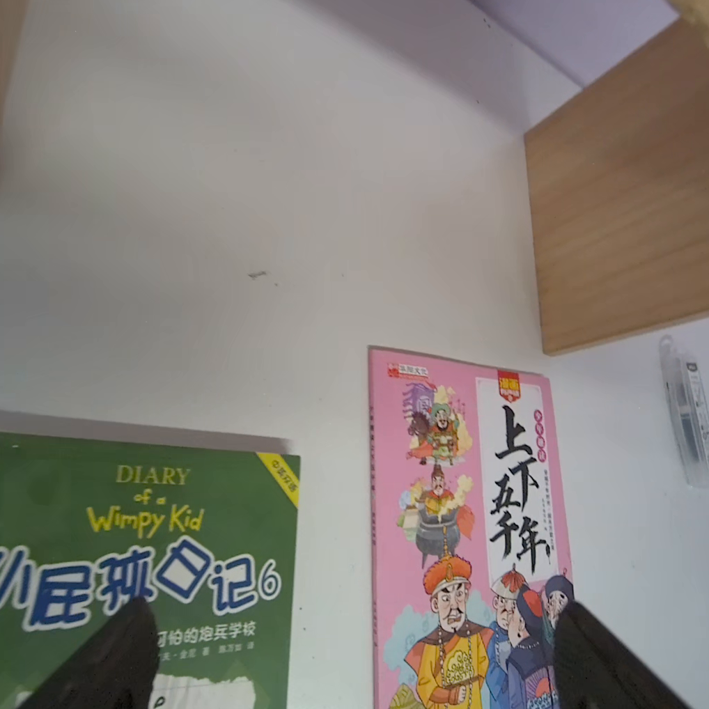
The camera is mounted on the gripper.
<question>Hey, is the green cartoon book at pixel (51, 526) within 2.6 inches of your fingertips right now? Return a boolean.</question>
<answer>False</answer>
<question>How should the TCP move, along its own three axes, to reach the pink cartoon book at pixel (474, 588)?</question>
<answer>3.0 inches to the right / 6.8 inches down / 5.6 inches forward</answer>
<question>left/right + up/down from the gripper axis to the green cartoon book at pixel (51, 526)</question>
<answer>4.7 inches to the left / 2.0 inches down</answer>
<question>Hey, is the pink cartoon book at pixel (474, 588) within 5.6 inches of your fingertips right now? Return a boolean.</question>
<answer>False</answer>
